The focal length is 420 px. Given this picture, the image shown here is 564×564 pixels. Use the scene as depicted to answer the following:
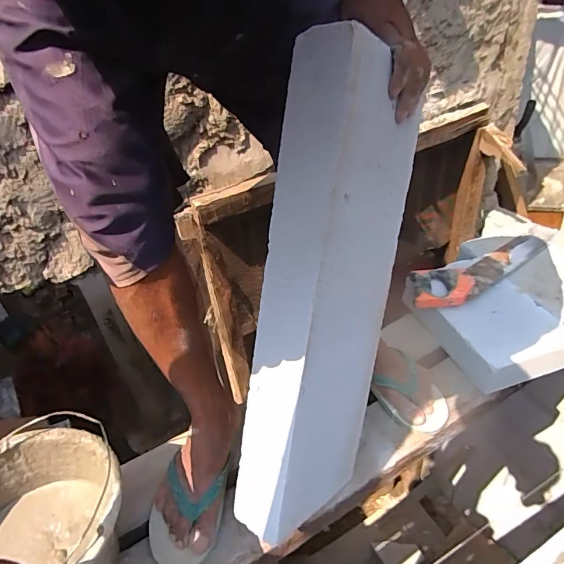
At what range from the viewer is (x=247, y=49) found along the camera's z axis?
47.9 cm

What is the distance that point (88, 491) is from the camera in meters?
0.583

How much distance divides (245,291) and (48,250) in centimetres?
46.3

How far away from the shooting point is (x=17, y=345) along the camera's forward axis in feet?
6.352

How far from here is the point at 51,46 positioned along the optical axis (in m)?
0.421

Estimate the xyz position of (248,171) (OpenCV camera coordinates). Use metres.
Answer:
(-0.079, -0.260, 0.987)

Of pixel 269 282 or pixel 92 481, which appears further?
pixel 92 481

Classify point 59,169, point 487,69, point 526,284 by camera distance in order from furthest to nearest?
point 487,69 > point 526,284 > point 59,169

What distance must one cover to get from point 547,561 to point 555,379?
108.2cm

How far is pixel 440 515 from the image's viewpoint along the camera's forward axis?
229.4cm

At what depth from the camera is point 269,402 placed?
1.658ft

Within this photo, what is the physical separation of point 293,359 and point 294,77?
1.012 feet

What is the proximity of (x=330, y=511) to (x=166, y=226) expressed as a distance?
0.495 meters

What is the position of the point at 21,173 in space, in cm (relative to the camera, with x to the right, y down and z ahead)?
(-48.5, -20.2, 77.7)

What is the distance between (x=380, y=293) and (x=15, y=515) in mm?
593

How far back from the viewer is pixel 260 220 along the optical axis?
3.275 ft

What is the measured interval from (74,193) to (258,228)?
22.21 inches

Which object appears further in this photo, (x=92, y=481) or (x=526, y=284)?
(x=526, y=284)

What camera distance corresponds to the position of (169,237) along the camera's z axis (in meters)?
0.579

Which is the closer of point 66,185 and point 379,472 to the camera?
point 66,185

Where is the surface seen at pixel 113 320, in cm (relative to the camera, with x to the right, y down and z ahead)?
(-93.6, 21.2, 231.9)

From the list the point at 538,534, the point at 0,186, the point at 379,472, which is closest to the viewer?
the point at 379,472

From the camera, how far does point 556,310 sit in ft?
2.737
